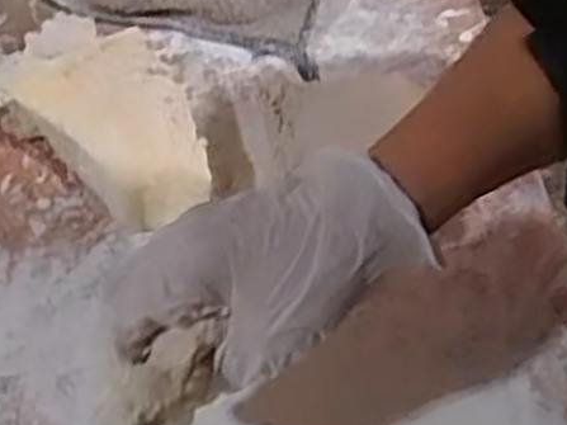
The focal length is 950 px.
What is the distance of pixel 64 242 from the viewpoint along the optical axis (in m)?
0.592

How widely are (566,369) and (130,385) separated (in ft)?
0.913

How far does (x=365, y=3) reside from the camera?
696mm

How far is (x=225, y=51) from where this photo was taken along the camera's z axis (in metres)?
0.668

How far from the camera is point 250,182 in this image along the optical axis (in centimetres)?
62.1

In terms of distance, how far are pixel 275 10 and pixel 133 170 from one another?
0.579ft

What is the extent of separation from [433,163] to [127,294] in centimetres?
13.3

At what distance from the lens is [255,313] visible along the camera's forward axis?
0.362 metres

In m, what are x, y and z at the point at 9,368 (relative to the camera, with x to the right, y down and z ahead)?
(-0.161, 0.092, 0.548)

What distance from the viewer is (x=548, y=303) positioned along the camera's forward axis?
557 millimetres

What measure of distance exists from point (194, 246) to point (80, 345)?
0.211 m

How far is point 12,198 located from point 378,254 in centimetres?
32.7

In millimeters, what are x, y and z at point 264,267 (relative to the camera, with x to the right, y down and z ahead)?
(-8, 21, 366)

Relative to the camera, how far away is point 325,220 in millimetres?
370

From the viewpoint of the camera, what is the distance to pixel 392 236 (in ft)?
1.221

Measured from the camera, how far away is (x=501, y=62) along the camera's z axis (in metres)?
0.398

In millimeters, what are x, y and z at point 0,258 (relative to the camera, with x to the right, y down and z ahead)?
(-179, 29, 589)

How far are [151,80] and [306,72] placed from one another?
117 mm
